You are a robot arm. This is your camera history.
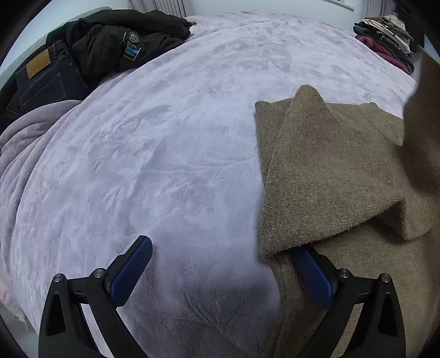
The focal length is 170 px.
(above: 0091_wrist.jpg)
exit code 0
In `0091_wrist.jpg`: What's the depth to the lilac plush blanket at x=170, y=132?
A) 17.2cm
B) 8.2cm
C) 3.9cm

A)

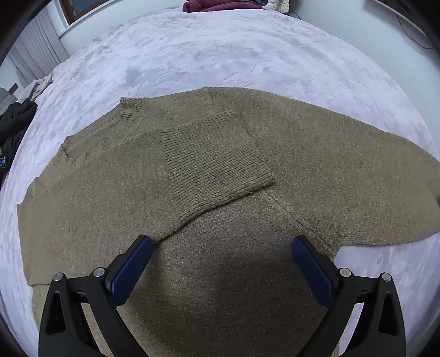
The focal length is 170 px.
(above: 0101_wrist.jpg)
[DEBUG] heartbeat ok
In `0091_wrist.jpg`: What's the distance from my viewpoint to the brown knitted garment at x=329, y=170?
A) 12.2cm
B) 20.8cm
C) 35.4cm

A)

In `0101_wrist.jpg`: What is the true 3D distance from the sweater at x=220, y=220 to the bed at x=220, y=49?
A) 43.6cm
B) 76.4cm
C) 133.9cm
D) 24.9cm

D)

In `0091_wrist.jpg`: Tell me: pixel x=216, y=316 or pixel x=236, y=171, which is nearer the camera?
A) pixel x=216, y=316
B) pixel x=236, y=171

A)

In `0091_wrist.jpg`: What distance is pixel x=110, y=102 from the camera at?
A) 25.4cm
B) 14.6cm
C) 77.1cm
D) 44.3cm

A)

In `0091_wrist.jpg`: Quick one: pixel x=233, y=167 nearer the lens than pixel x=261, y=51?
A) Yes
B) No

A)

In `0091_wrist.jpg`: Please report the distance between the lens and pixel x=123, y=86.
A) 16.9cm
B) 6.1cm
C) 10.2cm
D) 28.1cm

D)

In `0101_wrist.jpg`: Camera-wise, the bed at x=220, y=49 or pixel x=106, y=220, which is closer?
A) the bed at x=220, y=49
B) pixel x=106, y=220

B)

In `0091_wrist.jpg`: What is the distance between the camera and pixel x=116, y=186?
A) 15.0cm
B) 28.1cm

A)

